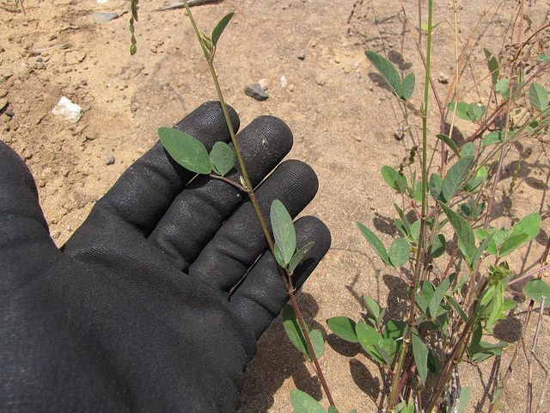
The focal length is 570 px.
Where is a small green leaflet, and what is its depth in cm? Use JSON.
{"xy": [283, 231], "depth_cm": 24.4}
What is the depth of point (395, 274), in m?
0.32
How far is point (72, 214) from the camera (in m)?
0.33
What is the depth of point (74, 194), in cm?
33.8
